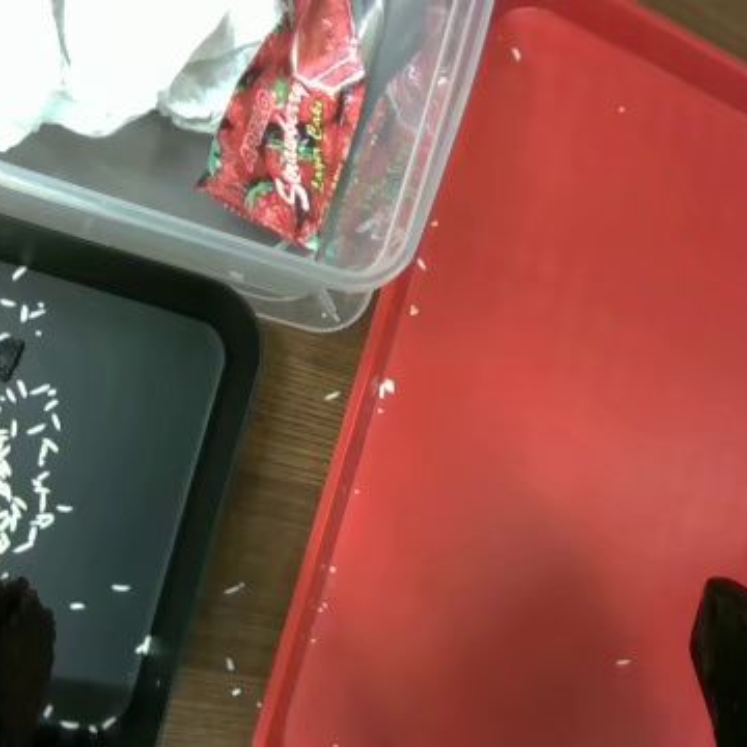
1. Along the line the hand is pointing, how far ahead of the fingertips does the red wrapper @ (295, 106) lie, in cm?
roughly 22.2 centimetres
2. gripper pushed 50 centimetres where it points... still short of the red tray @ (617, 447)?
no
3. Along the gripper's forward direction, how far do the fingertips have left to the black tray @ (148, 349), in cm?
roughly 17.4 centimetres
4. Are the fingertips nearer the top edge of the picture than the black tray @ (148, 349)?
no
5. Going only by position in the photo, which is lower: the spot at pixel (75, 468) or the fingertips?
the fingertips
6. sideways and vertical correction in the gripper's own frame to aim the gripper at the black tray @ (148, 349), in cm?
8.9 centimetres to the left, 3.6 centimetres down
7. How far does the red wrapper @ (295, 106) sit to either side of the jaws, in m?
0.032 metres to the left
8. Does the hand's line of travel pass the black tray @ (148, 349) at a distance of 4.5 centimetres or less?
no
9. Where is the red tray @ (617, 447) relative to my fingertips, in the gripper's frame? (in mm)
119 millimetres to the right, 104 millimetres down, 211 millimetres forward
